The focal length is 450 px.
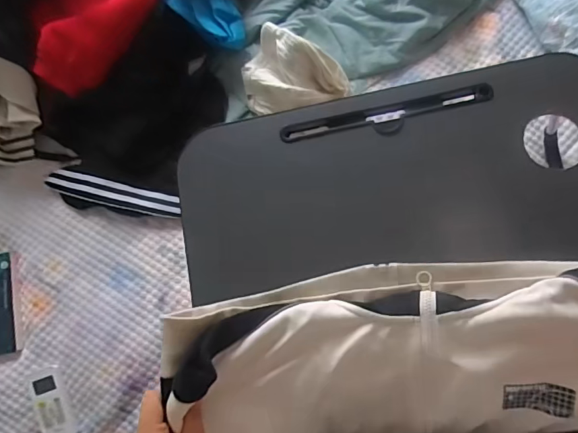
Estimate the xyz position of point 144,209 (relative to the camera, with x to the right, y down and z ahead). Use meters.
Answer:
(-0.273, -0.012, 0.922)

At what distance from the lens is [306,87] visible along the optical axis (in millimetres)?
854

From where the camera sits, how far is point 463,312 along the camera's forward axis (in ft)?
1.41

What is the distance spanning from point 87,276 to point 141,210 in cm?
15.6

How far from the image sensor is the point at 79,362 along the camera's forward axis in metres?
0.86

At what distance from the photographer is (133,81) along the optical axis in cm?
92.8

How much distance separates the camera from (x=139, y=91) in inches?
36.68

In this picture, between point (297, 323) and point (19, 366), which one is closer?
point (297, 323)

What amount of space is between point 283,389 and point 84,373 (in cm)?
53.2

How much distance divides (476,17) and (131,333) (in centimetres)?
90.6

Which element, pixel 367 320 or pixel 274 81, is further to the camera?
pixel 274 81

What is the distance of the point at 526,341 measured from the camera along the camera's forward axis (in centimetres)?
41.0

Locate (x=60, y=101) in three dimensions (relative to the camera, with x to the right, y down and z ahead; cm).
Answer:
(-42.4, -21.7, 92.8)

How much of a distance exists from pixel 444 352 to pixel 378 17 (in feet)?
2.27

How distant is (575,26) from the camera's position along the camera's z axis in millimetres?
766

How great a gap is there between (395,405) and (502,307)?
164mm

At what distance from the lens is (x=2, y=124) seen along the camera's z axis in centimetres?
88.5

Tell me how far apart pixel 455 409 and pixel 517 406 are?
65 millimetres

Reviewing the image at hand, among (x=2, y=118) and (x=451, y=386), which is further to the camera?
(x=2, y=118)

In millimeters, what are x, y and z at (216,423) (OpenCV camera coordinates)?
(-72, 215, 471)

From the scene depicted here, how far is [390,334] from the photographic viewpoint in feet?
1.47
